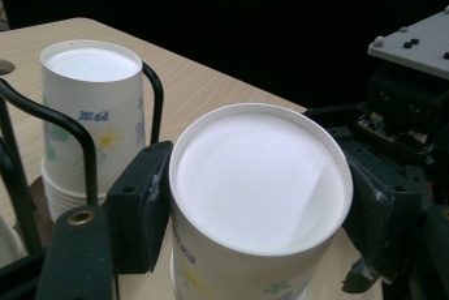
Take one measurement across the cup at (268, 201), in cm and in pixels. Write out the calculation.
Physical span ≈ 4.6 cm
Opposite edges: (172, 201), (350, 201)
Span in pixels = 350 − 172 = 178 px
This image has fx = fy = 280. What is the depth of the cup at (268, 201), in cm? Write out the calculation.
Depth = focal length × physical span ÷ span in pixels = 280 × 4.6 ÷ 178 = 7.2 cm
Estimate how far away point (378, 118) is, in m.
0.19
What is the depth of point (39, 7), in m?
1.11
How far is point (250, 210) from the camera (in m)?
0.08
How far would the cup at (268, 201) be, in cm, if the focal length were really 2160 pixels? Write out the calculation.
Depth = focal length × physical span ÷ span in pixels = 2160 × 4.6 ÷ 178 = 55.8 cm
